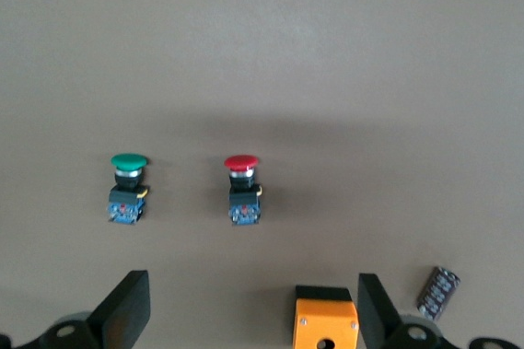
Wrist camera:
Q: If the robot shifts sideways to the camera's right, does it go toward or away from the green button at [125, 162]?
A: away from
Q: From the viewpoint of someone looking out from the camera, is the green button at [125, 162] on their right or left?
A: left
